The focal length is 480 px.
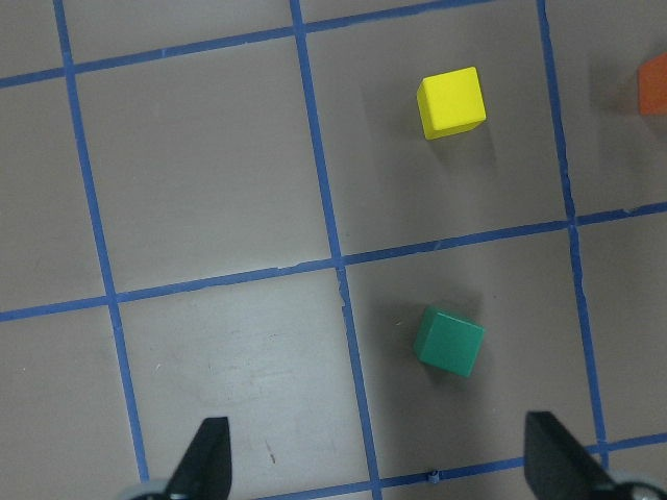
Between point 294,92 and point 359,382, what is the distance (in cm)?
30.6

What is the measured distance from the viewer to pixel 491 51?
0.49 metres

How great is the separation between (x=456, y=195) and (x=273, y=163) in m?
0.19

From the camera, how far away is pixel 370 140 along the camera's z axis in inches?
19.36

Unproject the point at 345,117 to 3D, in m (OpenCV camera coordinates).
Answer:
(0.009, -0.137, 0.491)

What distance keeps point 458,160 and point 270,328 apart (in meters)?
0.26

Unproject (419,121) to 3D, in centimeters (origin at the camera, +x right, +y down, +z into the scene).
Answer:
(8.4, -13.3, 49.0)

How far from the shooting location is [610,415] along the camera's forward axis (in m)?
0.50

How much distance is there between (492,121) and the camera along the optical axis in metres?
0.49

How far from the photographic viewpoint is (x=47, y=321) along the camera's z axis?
0.51m

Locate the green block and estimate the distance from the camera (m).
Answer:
[451,341], 0.448 m

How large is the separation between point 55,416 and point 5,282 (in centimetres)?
15.0

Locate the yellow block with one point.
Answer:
(451, 101)

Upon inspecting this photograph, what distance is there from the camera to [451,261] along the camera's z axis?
496mm

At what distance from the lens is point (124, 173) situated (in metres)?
0.50

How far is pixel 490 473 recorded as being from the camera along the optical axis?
0.51 metres
